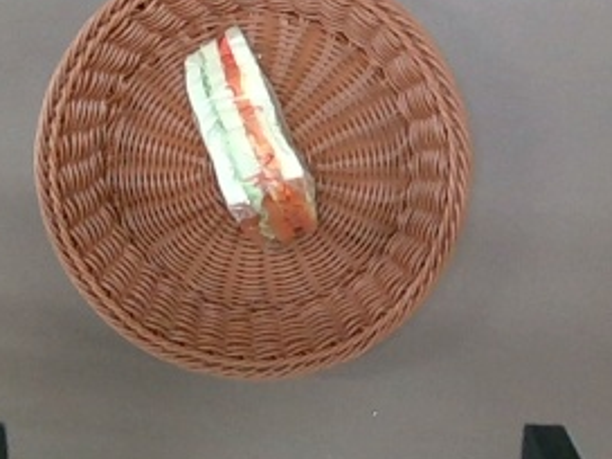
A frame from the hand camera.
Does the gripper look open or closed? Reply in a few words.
Open
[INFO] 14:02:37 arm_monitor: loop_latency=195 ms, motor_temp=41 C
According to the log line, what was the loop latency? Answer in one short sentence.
The loop latency was 195 ms.
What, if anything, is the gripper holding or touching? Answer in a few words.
Nothing
What's the depth to the sandwich @ [248, 133]? In centimetres, please. Answer in JSON.
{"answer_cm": 53.4}
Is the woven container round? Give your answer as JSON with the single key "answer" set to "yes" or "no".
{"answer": "yes"}
